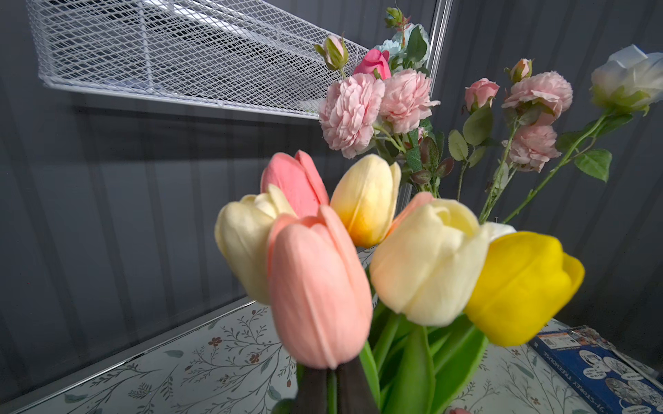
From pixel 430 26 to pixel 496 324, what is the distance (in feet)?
2.617

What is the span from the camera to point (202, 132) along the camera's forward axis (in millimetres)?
360

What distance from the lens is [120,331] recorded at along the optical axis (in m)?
0.364

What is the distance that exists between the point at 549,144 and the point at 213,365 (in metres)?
0.596

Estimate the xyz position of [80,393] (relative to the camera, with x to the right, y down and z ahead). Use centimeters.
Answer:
(-32.7, 22.8, 30.2)

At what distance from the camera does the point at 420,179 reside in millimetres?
306

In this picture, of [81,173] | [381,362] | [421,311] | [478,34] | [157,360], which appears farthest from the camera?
[478,34]

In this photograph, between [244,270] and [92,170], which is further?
[92,170]

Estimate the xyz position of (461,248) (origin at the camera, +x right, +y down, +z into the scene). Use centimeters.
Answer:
(4.1, 1.2, 7.2)

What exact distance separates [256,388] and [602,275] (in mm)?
737

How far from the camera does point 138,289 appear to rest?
0.363m

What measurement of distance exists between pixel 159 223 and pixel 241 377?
0.250 m

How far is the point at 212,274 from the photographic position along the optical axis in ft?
1.444

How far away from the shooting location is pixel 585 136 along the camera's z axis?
306 mm

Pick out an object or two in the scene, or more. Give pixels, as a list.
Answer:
- pink tulip (319, 286)

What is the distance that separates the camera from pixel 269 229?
0.085 metres

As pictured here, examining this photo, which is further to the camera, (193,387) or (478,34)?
(478,34)

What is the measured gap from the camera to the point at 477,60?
0.619 metres
